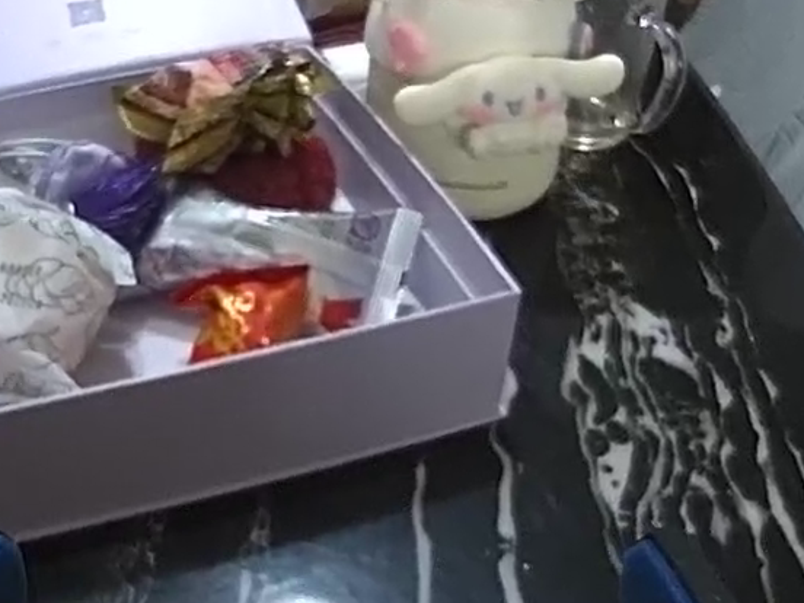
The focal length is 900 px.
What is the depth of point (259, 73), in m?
0.35
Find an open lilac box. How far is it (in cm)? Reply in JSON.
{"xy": [198, 417], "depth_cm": 27.3}
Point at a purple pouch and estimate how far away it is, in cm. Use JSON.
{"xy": [111, 191], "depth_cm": 34.0}
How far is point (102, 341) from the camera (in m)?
0.35
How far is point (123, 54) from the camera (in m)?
0.43
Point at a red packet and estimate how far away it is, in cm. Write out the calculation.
Pixel: (249, 308)
Edge pixels: (196, 319), (314, 291)
Size in the image = √((314 - 196)² + (319 - 291)²) = 121 px
True size ≈ 4.4 cm
Depth = focal length × true size / size in the image = 900 × 4.4 / 121 = 32.7 cm
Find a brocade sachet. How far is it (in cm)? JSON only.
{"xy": [220, 104], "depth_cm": 34.8}
